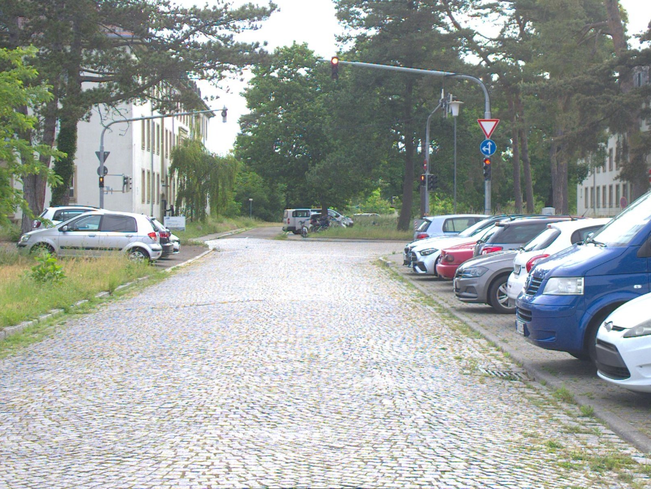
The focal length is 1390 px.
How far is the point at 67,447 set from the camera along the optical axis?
918cm

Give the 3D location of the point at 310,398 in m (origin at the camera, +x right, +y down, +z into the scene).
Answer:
(-0.13, 1.29, 11.76)

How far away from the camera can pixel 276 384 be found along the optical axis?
12569 mm

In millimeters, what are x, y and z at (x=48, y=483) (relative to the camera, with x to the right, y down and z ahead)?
(-1569, 1343, 7887)

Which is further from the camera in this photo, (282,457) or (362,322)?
(362,322)

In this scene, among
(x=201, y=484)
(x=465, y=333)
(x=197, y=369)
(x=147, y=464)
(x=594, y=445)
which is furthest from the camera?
(x=465, y=333)

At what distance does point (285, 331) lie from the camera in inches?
705

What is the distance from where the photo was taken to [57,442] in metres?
9.45

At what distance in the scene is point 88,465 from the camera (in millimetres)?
8496

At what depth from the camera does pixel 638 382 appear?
11.6 m

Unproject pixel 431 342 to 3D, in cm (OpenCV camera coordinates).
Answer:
(128, 117, 1687)

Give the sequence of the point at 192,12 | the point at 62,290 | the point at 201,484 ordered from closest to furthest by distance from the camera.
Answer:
1. the point at 201,484
2. the point at 62,290
3. the point at 192,12

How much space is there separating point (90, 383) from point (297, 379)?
192cm

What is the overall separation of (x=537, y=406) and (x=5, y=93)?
2476 cm

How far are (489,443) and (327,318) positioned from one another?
10.0 meters

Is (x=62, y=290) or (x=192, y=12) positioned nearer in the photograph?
(x=62, y=290)

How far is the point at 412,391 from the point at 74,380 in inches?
125

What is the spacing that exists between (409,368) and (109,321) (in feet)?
22.7

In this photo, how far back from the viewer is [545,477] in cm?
853

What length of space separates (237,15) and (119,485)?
166ft

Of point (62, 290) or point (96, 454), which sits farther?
point (62, 290)

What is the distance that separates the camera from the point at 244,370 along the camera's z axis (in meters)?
13.5

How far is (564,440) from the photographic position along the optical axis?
10132mm
